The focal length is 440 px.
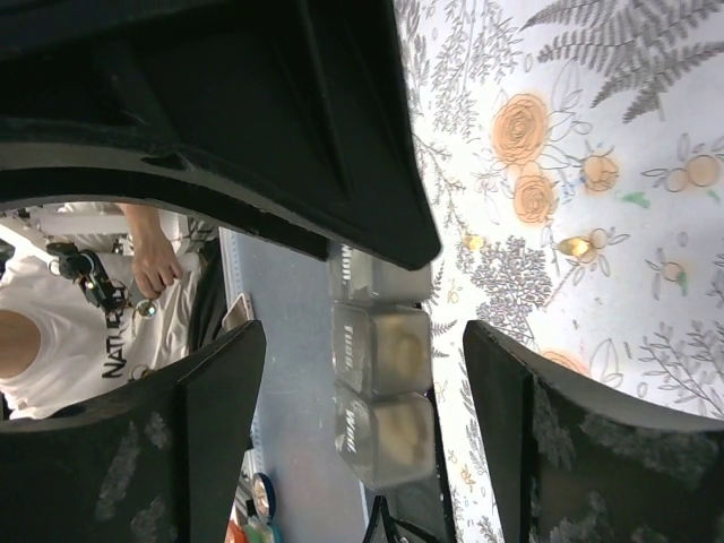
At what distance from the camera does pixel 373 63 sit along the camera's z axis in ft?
0.370

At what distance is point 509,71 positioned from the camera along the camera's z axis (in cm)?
25.6

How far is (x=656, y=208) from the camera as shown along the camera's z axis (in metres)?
0.195

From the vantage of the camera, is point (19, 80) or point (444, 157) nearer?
point (19, 80)

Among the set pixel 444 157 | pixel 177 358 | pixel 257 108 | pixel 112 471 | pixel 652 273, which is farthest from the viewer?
pixel 177 358

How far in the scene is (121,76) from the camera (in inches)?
3.00

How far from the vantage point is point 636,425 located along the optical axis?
62 mm

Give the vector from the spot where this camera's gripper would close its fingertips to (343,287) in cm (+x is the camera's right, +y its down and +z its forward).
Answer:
(-0.6, -1.5, 0.3)

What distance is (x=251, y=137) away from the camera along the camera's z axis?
9.9cm

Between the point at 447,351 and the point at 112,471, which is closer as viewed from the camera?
the point at 112,471

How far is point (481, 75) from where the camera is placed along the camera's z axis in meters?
0.274

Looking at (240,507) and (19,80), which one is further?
(240,507)

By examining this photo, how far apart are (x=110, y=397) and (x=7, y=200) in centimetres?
7.2

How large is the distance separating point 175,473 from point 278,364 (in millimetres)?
550

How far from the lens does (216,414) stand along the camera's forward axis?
0.350 feet

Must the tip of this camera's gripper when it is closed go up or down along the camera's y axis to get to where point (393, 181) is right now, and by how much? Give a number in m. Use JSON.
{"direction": "up", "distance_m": 0.046}

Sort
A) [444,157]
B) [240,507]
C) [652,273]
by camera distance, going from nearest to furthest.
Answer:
[652,273] < [444,157] < [240,507]

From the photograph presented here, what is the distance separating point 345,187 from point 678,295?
16.3 cm

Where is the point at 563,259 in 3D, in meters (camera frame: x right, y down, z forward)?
(0.106, -0.009, 0.236)

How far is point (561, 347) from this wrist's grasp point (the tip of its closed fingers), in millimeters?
143

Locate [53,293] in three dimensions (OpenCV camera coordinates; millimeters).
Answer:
(-741, 41, 1039)

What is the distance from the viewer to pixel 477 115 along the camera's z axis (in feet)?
0.915

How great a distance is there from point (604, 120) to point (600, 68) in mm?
25

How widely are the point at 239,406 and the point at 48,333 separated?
1.112 metres

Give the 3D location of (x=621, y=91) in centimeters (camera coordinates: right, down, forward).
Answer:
(11.9, -8.6, 20.4)

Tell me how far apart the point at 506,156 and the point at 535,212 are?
0.040m

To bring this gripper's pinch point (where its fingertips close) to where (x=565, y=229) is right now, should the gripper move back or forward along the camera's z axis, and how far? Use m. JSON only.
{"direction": "forward", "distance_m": 0.085}
